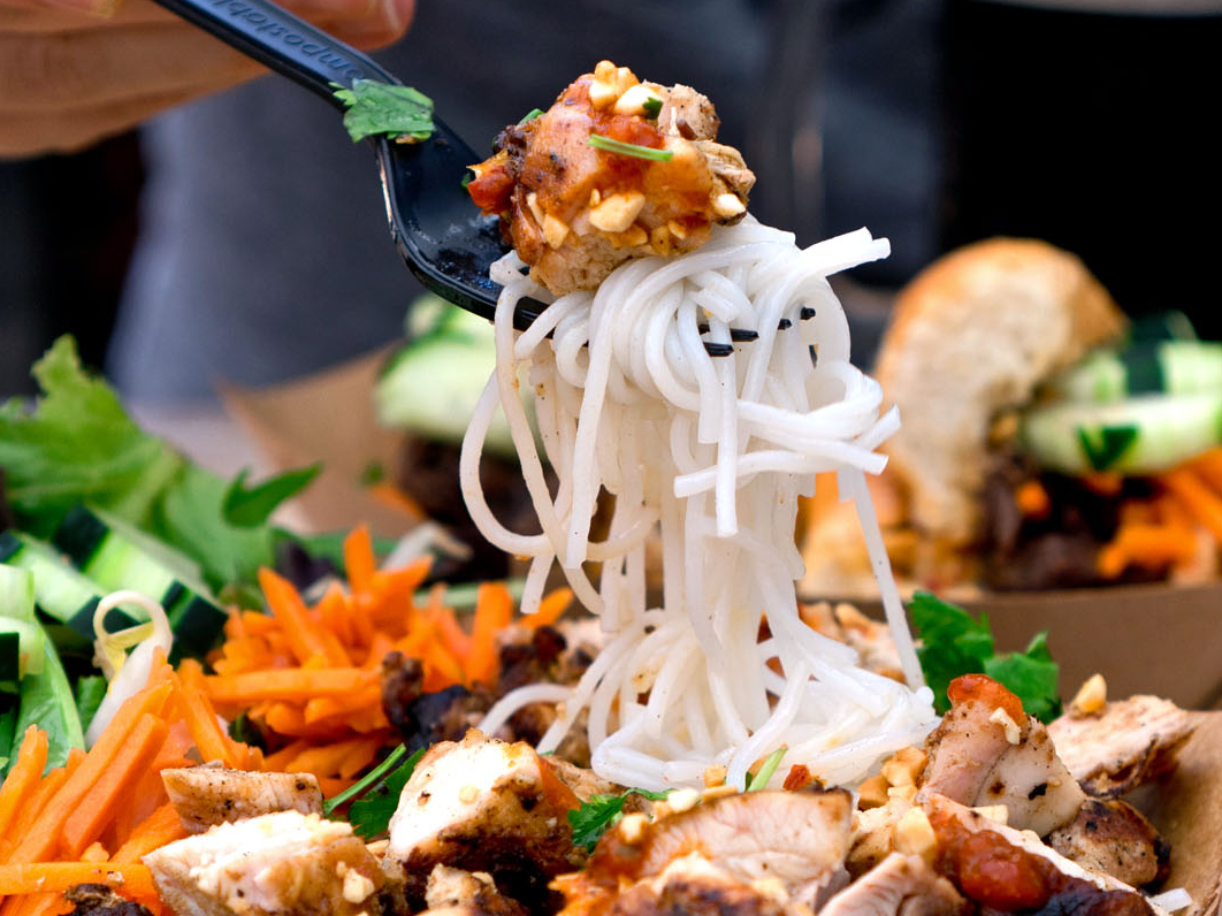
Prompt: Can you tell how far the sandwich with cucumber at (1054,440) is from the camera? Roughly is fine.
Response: About 0.67 meters.

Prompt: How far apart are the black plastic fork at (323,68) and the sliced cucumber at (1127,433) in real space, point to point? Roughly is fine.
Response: 0.23 meters

